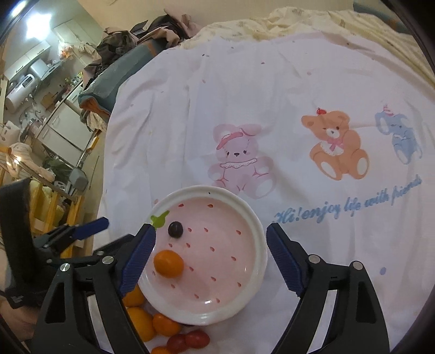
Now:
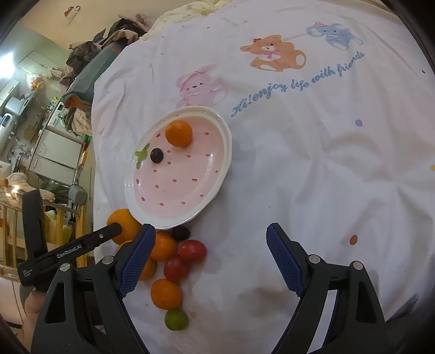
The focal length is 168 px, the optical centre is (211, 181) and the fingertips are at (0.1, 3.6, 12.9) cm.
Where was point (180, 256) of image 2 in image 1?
[185, 339]
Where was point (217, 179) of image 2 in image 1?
[240, 294]
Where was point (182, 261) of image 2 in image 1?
[185, 343]
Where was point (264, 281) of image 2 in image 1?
out of view
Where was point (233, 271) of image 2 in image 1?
out of view
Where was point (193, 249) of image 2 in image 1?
[198, 338]
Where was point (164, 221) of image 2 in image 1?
[174, 310]
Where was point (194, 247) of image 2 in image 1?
[199, 337]
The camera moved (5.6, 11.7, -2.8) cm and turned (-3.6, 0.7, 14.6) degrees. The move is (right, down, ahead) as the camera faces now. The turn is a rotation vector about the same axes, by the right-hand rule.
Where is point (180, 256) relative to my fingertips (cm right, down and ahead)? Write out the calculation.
In image 1: (185, 339)
Lens distortion: too large to triangulate
Estimated depth ≈ 18.7 cm
Right of the camera ≈ -3.7 cm
Down from the camera ≈ 9.0 cm
From the fingertips = (right, down, depth) - fingertips = (-3.7, 9.0, 18.7) - (0.1, 3.6, 12.9) = (-3.8, 5.4, 5.8) cm
Would closing now pinch that exact spot? no
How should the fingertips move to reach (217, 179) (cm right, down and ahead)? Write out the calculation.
In image 1: (240, 294)
Lens distortion: too large to triangulate
Estimated depth ≈ 19.5 cm
Right of the camera = (x - centre x) * depth / focal length = (217 - 211) * 19.5 / 168 = 0.7 cm
Down from the camera = (y - centre y) * depth / focal length = (179 - 181) * 19.5 / 168 = -0.2 cm
From the fingertips = (right, down, depth) - fingertips = (0.7, -0.2, 19.5) - (0.1, 3.6, 12.9) = (0.6, -3.8, 6.6) cm
Would closing now pinch that exact spot? no
